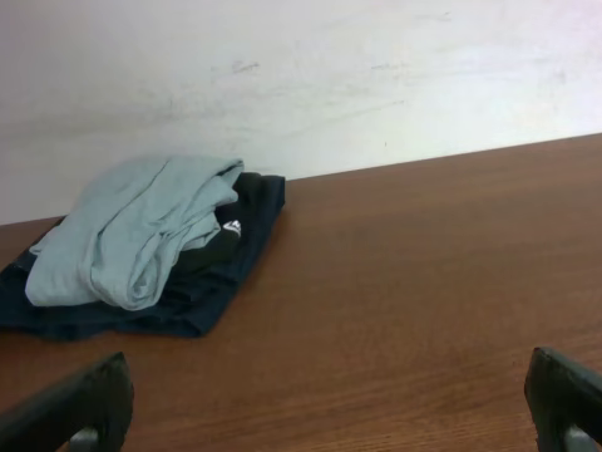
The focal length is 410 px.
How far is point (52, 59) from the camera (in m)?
0.518
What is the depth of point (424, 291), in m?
0.371
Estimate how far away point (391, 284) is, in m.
0.385
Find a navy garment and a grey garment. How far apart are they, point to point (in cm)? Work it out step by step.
Navy garment: at (201, 288), depth ~ 37.0 cm
Grey garment: at (139, 219), depth ~ 38.8 cm
Offset in the image plane ~ 9.1 cm
Depth offset = 38.8 - 37.0 = 1.8 cm
Total distance = sqrt(offset in the image plane**2 + depth offset**2) = sqrt(9.1**2 + 1.8**2) = 9.3 cm
